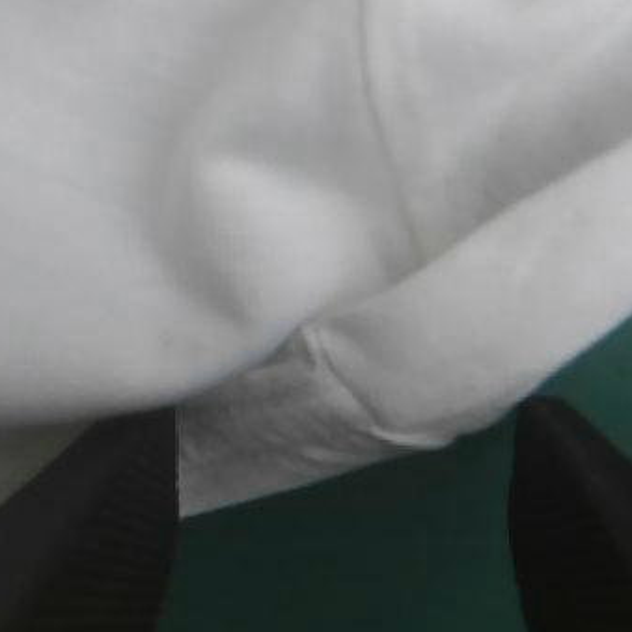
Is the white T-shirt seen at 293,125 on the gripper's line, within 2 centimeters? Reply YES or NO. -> NO.
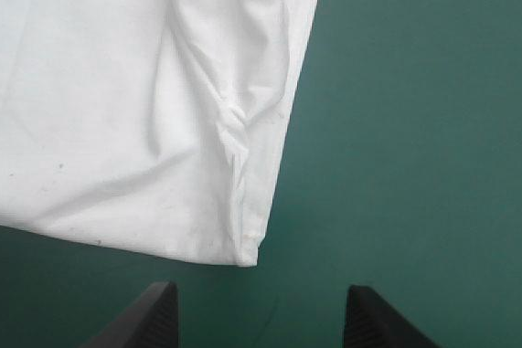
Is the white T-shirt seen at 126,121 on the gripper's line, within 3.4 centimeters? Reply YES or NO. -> NO.
